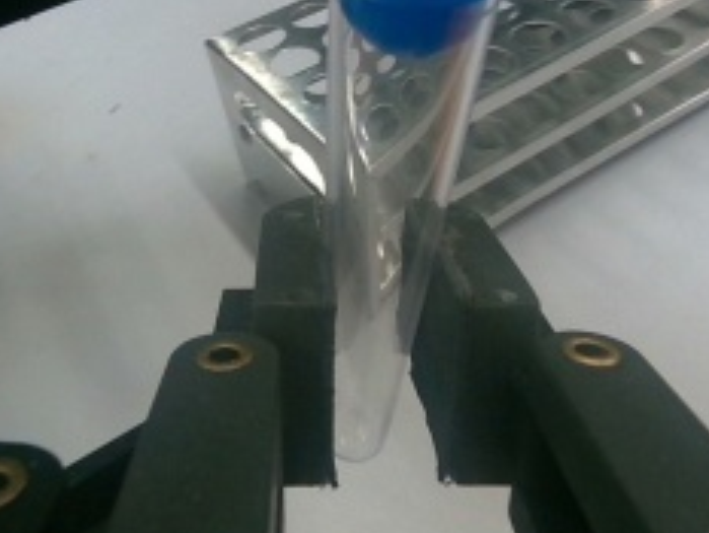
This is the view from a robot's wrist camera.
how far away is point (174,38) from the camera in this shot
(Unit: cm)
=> Maybe 40.4 cm.
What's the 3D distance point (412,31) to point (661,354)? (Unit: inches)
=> It's about 8.1 in.
